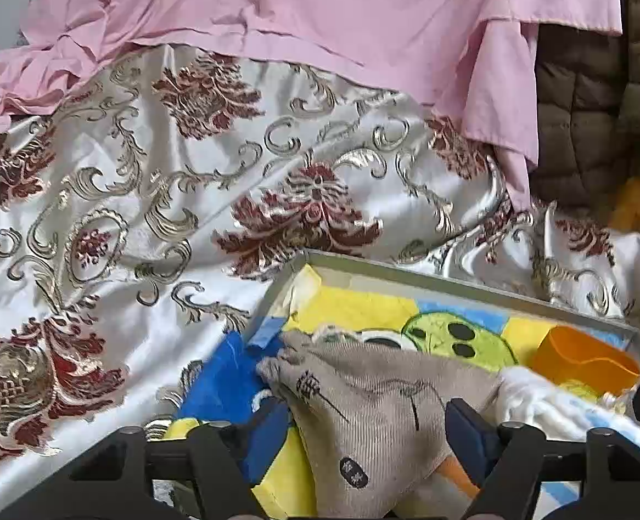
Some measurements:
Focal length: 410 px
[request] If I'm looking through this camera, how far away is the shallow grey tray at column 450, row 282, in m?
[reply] 0.364 m
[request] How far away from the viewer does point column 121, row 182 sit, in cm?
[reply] 38.3 cm
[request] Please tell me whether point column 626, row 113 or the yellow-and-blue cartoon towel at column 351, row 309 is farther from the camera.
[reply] point column 626, row 113
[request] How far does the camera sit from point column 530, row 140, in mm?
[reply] 594 mm
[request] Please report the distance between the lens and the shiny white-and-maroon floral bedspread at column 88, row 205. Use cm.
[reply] 34.6 cm
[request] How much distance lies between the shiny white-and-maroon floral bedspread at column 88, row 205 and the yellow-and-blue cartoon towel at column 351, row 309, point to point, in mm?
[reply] 269 mm
